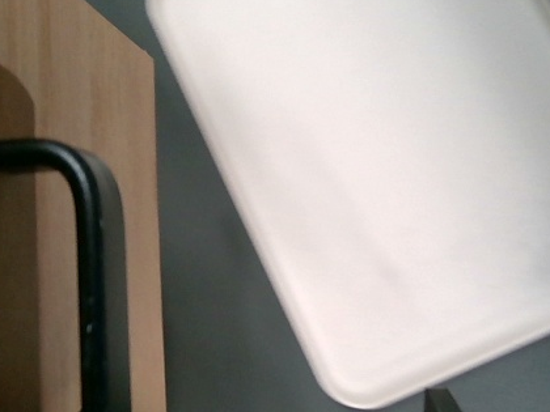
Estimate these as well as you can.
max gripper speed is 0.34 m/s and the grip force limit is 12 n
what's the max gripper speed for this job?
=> 0.34 m/s
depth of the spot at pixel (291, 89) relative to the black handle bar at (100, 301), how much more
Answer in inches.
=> I'd say 10.7 inches.
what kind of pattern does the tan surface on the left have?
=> it has a light wood grain running along it.
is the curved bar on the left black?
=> yes, it's black
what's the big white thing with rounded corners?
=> looks like a shallow tray or lid
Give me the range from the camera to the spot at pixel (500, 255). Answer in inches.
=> Roughly 14.0 inches.
